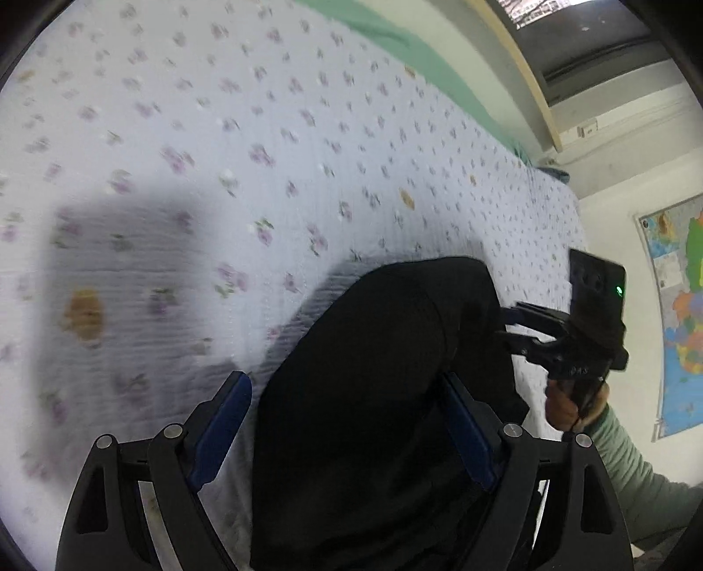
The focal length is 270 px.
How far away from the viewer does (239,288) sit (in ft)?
0.407

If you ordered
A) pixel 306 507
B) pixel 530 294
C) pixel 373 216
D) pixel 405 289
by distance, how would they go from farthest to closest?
pixel 530 294 > pixel 373 216 > pixel 405 289 > pixel 306 507

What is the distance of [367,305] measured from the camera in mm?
138

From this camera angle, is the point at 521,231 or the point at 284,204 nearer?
the point at 284,204

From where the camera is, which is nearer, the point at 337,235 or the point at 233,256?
the point at 233,256

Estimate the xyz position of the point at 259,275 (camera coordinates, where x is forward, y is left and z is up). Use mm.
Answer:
(132, 44, 12)

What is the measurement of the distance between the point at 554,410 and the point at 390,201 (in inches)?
11.40

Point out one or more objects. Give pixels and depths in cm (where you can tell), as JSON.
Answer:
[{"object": "map", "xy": [676, 316]}, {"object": "flowered quilt", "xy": [219, 153], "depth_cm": 12.4}]

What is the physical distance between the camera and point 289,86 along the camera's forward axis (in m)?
0.159

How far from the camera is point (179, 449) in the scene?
60mm

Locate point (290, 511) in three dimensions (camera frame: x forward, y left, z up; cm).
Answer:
(9.6, 2.6, -10.0)

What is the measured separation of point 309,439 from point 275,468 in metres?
0.022

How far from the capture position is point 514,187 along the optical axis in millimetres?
463

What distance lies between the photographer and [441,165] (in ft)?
0.950

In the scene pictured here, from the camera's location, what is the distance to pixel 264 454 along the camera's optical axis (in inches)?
4.19

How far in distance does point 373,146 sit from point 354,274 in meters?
0.127

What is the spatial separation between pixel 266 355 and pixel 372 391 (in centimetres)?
5.3

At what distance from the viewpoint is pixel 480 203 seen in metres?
0.348
